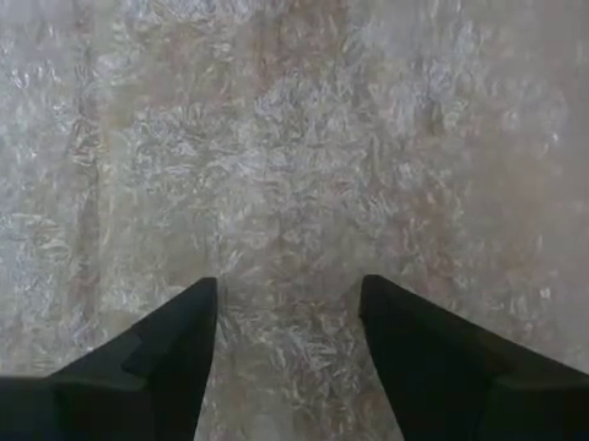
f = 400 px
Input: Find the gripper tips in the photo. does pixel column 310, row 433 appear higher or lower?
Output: Lower.
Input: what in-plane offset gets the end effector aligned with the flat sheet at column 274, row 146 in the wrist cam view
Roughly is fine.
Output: 0cm left, 3cm up.
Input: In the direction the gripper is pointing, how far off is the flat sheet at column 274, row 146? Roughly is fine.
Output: About 3cm.
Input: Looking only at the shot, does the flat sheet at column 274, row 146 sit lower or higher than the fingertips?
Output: Higher.
